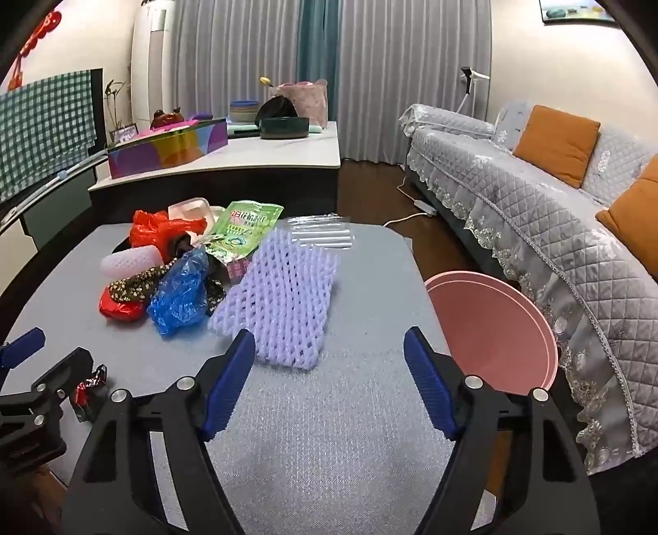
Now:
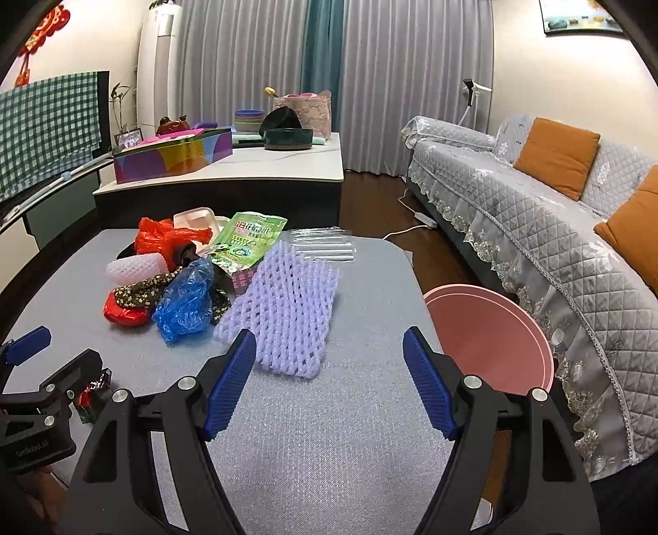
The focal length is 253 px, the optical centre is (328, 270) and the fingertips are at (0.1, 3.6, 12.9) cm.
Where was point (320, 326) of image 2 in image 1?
[318, 315]
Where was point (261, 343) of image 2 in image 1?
[257, 334]
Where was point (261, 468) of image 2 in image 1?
[259, 463]
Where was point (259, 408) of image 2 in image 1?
[256, 401]
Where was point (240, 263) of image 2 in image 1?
[236, 252]
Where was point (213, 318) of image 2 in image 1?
[208, 310]
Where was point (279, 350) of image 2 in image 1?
[276, 340]
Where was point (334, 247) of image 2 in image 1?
[332, 234]
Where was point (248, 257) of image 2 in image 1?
[243, 246]
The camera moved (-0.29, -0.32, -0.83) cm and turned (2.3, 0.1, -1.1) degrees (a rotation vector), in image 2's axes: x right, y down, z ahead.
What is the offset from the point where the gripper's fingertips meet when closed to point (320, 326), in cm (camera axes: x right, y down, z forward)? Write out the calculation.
In image 1: (318, 315)
Lens distortion: small
Without the rotation = (318, 315) rotated by (-2.3, -0.1, 1.1) degrees = (317, 325)
Disparity in x = 317 - 320 = -3 px, too small to triangulate
Depth ≈ 24.0 cm
Right of the camera = (x - centre x) * depth / focal length = (320 - 328) * 24.0 / 253 = -0.8 cm
Down from the camera = (y - centre y) * depth / focal length = (326 - 270) * 24.0 / 253 = 5.3 cm
Offset = (right, down, depth) - fingertips = (-0.8, 5.3, 24.0) - (0.1, 3.6, 12.9) = (-0.9, 1.7, 11.1) cm
Between the fingers? no
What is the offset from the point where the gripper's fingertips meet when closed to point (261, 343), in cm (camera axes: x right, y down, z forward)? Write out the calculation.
In image 1: (257, 334)
Lens distortion: small
Without the rotation = (257, 334) rotated by (-2.3, -0.1, 1.1) degrees = (254, 344)
Disparity in x = 254 - 261 = -7 px, too small to triangulate
Depth ≈ 20.9 cm
Right of the camera ≈ -5.9 cm
Down from the camera ≈ 6.4 cm
Offset = (right, down, depth) - fingertips = (-5.9, 6.4, 20.9) - (0.1, 3.6, 12.9) = (-6.0, 2.8, 8.0) cm
Between the fingers? no
